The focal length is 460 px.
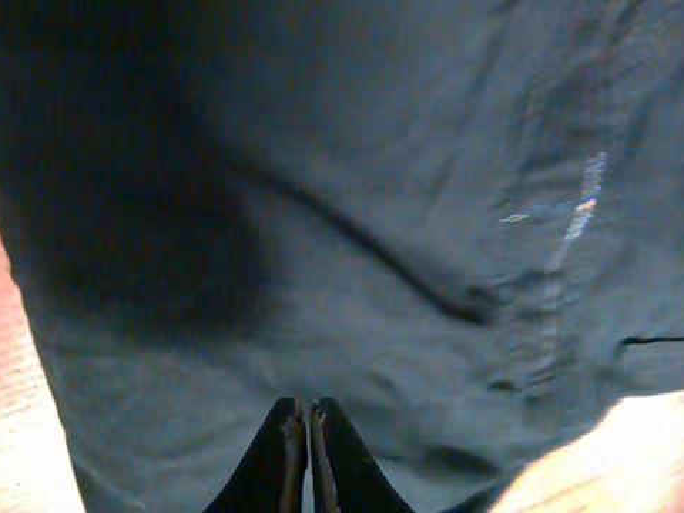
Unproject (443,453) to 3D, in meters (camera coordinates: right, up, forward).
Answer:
(0.044, -0.085, 0.202)

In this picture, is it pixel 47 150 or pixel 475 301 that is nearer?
pixel 47 150

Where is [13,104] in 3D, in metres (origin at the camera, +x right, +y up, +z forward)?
(-0.075, 0.035, 0.099)

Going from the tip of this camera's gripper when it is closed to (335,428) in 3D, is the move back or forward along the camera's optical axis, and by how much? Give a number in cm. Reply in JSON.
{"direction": "back", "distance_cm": 1.8}

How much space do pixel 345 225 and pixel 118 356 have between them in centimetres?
7.8

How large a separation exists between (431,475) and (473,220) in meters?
0.116

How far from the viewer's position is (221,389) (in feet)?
0.481

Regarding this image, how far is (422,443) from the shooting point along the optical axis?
7.71 inches

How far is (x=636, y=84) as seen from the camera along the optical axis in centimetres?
17.1

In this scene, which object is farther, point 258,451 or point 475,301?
point 475,301

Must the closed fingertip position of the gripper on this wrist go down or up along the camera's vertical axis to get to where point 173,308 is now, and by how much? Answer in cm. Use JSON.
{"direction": "up", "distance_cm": 1.9}

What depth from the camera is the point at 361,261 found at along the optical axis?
0.496 feet

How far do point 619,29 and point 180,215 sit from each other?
0.153 meters

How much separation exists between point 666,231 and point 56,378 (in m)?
0.239

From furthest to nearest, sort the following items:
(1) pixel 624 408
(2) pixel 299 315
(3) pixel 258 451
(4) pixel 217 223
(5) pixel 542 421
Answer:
1. (1) pixel 624 408
2. (5) pixel 542 421
3. (2) pixel 299 315
4. (4) pixel 217 223
5. (3) pixel 258 451

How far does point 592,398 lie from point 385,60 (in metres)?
0.183

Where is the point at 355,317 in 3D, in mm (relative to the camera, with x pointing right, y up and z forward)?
(4, -21, 159)

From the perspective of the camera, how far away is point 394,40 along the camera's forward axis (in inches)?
4.90

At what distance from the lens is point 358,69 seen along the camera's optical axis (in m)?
0.124

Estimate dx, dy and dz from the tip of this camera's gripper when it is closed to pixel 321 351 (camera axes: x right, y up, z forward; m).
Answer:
(0.001, 0.002, 0.064)

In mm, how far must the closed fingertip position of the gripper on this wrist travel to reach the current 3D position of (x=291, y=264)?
57

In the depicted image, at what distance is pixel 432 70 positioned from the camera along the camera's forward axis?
0.440 ft

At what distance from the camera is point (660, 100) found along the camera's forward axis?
0.585 feet

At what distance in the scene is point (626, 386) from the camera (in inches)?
8.88

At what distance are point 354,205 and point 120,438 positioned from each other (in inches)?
4.07

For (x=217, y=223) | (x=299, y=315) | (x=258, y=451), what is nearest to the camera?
(x=258, y=451)

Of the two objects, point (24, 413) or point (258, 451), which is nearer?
point (258, 451)
